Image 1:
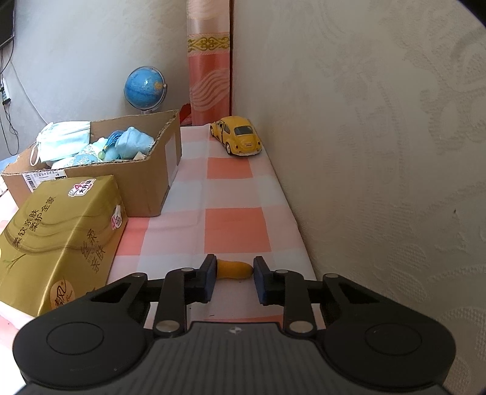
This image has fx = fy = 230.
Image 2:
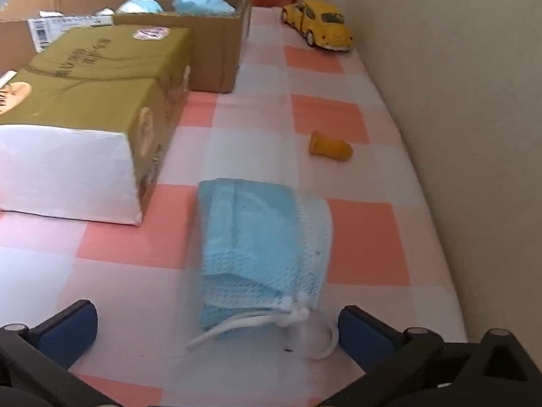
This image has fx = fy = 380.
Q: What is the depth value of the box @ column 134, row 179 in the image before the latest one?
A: Roughly 180 mm from the viewpoint.
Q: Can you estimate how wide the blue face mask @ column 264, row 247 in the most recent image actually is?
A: Looks like 48 mm.
